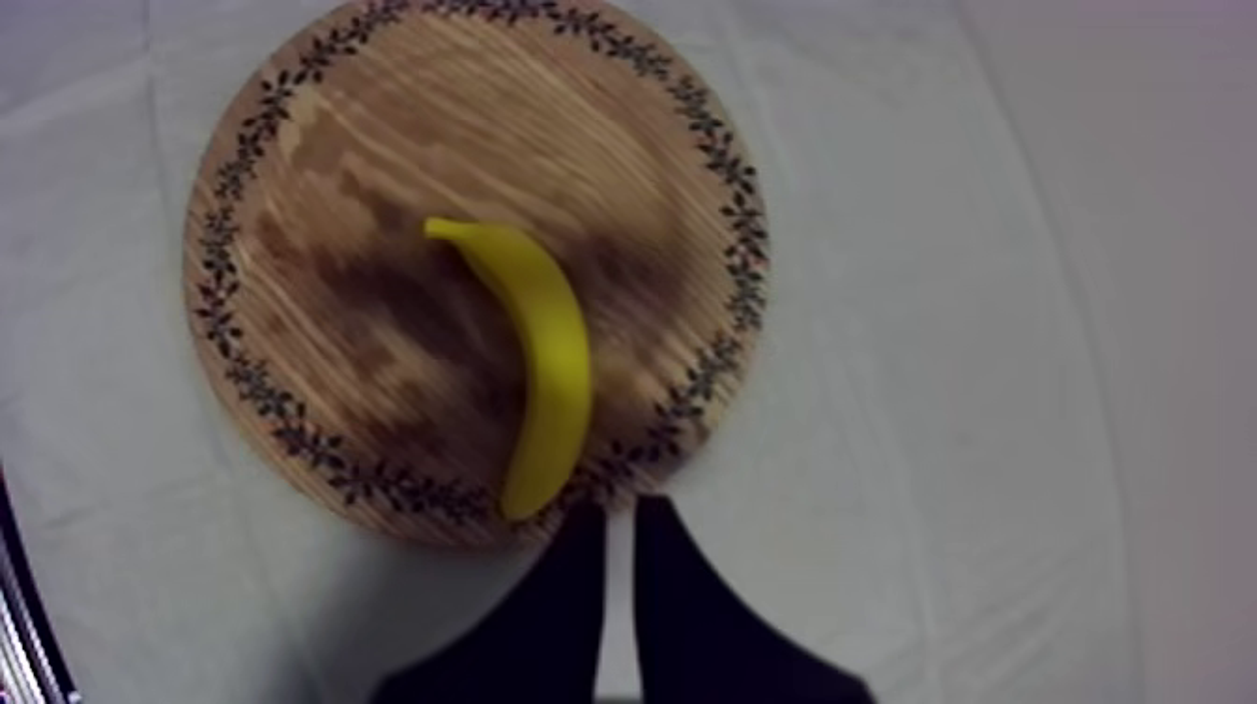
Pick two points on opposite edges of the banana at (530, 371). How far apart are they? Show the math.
True size ≈ 12.4 cm
Edges: (491, 225), (562, 485)
Apparent size = sqrt((562 - 491)^2 + (485 - 225)^2) = 270 px
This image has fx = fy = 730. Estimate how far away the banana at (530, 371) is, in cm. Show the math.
Depth = focal length * true size / apparent size = 730 * 12.4 / 270 = 33.5 cm
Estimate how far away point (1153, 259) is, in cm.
48.3
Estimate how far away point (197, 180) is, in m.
0.311
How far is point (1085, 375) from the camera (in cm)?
45.2
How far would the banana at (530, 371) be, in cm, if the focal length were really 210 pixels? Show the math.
Depth = focal length * true size / apparent size = 210 * 12.4 / 270 = 9.6 cm
